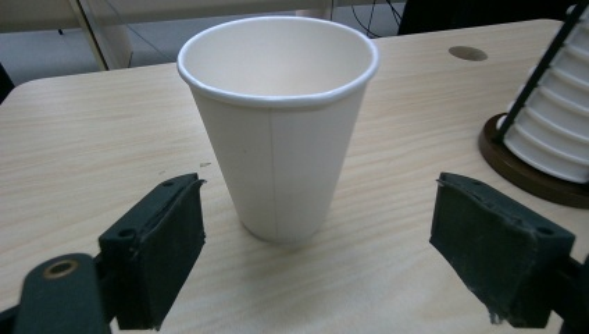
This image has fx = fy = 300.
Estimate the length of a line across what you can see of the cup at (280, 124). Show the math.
Physical size: about 7.2 cm
Edges: (192, 93), (347, 147)
Size in the image = sqrt((347 - 192)^2 + (147 - 93)^2) = 164 px
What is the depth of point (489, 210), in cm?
7.4
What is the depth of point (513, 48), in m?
0.42
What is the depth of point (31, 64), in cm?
182.3
